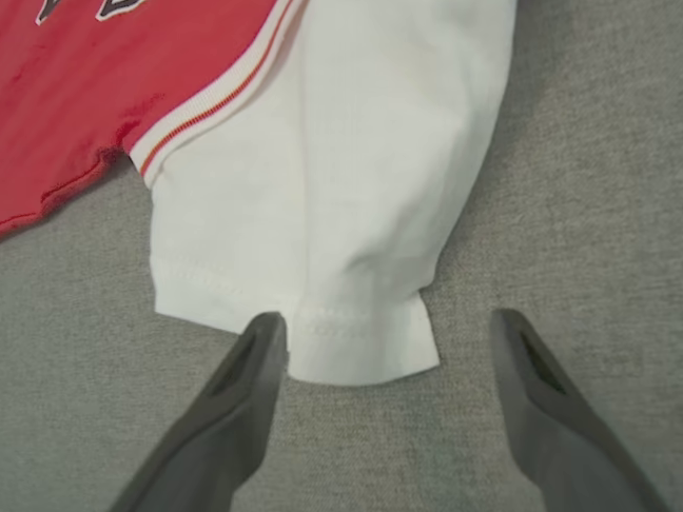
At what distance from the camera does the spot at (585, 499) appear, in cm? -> About 6.4 cm
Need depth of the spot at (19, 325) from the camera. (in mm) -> About 252 mm
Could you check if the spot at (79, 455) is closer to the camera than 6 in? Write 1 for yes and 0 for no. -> 0
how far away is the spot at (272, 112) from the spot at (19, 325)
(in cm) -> About 18.1 cm
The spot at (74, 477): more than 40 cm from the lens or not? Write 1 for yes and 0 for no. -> 0
